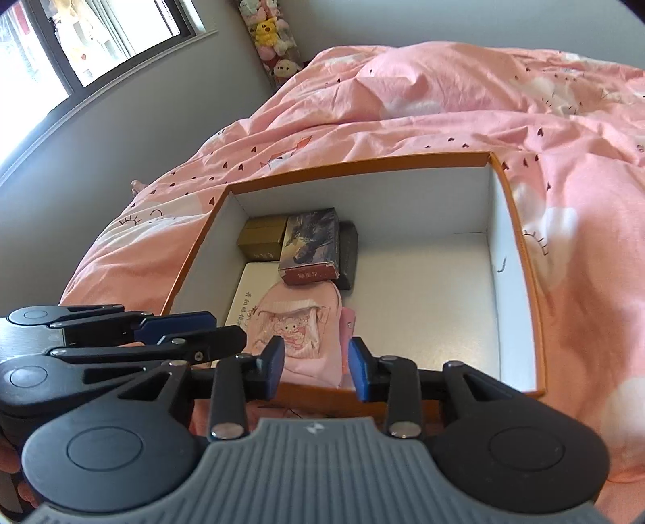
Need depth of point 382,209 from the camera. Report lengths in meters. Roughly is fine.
Point 382,209 sits about 0.33 meters away.
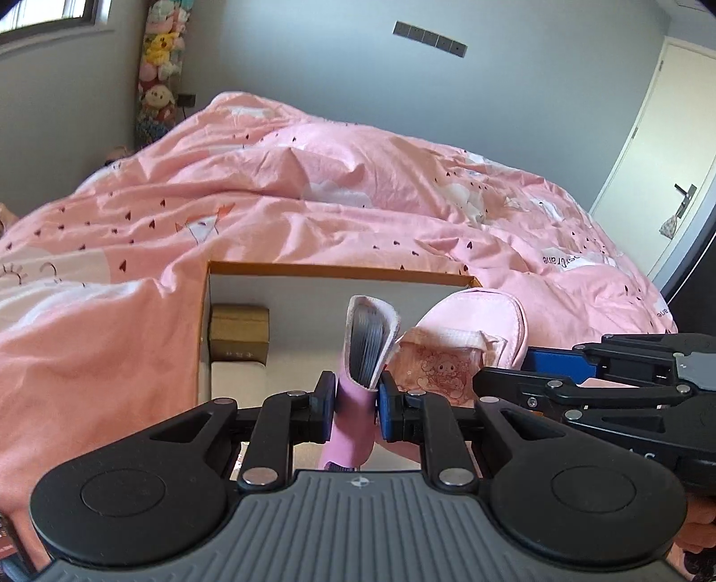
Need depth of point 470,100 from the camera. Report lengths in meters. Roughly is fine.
Point 470,100 sits about 1.69 meters away.
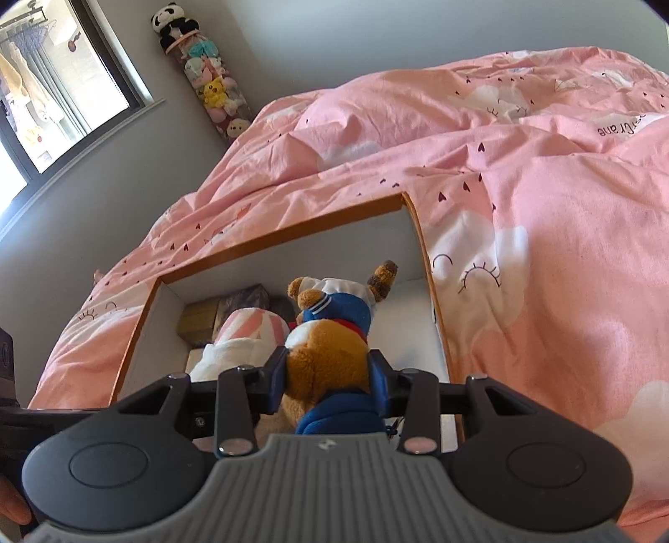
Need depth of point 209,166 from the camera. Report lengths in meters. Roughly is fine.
Point 209,166 sits about 1.83 meters away.
